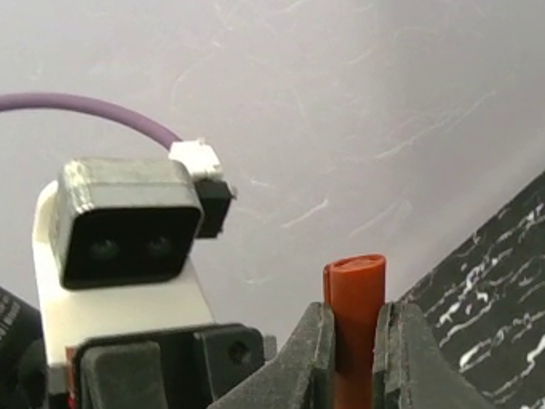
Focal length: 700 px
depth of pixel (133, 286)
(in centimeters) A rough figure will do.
26 centimeters
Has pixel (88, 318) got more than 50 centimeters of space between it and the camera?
no
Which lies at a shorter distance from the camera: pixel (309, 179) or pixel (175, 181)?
pixel (175, 181)
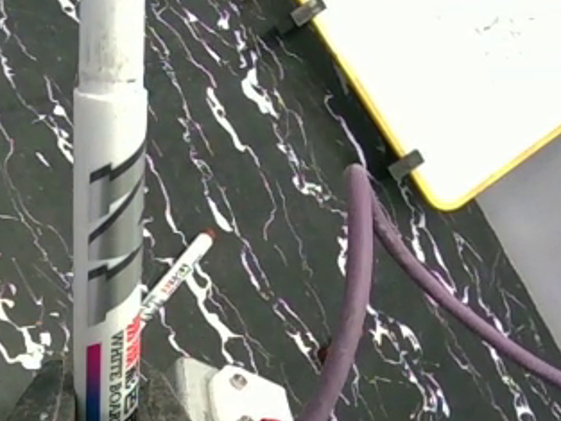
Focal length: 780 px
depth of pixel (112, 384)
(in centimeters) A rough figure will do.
11 centimeters
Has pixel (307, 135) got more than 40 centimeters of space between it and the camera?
yes
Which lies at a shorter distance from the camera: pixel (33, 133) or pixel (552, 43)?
pixel (33, 133)
